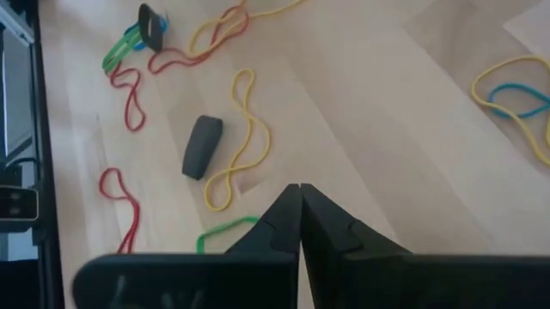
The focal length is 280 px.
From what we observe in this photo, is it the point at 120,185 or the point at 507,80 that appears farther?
the point at 120,185

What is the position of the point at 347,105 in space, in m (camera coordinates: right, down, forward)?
(0.061, -0.039, 0.229)

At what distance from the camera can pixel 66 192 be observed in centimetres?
33.6

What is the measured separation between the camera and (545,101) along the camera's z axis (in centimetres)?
17.8

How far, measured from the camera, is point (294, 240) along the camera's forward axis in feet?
0.21

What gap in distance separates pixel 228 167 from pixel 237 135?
32 mm

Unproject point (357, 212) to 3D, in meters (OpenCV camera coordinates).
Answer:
(0.062, 0.044, 0.204)

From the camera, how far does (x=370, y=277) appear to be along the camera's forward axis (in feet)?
0.17

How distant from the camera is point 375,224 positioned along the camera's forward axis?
0.647 feet

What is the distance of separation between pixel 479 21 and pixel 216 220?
261 millimetres

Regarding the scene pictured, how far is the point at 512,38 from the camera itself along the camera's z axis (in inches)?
7.70

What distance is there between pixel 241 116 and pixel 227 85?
41 mm

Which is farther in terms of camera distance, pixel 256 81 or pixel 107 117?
pixel 107 117

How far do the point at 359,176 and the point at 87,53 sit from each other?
0.42 metres

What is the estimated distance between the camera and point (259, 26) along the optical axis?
0.949 ft

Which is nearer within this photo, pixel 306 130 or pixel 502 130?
pixel 502 130

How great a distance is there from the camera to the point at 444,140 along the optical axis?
0.20 meters

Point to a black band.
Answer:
[203,147]
